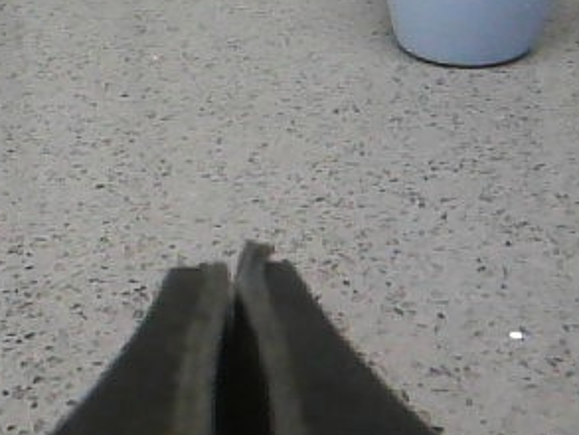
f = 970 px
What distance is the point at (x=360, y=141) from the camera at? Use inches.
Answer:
Roughly 12 inches.
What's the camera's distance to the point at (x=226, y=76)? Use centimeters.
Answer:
Roughly 36 centimeters.
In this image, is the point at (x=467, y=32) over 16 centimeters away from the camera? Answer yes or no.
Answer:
Yes.
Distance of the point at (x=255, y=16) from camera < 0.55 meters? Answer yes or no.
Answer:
Yes.
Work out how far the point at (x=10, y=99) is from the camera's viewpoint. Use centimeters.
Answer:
Roughly 35 centimeters.
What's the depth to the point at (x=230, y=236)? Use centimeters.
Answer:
Roughly 27 centimeters.
